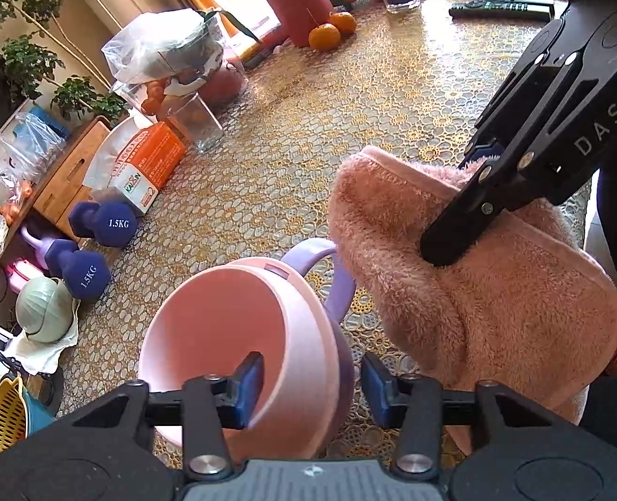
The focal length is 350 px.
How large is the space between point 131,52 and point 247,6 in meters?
1.44

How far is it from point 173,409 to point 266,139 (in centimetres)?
38.9

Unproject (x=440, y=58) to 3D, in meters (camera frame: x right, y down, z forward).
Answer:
(0.166, -0.248, 0.381)

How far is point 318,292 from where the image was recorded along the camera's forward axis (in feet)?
0.86

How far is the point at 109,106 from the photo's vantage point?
1.42 meters

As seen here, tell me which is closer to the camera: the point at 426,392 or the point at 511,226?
the point at 426,392

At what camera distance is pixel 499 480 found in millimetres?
47

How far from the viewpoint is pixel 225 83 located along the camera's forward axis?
1.753 ft

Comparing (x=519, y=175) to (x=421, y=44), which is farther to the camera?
(x=421, y=44)

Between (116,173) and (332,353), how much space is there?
42.9cm

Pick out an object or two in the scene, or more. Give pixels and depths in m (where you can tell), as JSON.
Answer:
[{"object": "glass", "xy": [203, 121]}, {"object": "yellow-and-white lace-pattern cloth", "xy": [316, 149]}, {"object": "pink bowl", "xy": [231, 319]}, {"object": "loop handle", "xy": [310, 249]}, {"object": "fluffy pink towel", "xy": [480, 301], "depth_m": 0.139}, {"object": "orange box", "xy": [150, 163], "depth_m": 0.461}]

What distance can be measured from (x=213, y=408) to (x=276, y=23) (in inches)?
28.90

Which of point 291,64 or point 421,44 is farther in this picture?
point 291,64

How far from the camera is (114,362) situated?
32.4cm

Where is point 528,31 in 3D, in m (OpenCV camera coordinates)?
(0.302, -0.313, 0.350)

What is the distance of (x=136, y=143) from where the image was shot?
0.45 m

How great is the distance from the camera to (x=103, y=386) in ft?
1.02

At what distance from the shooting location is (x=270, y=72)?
57.5 cm
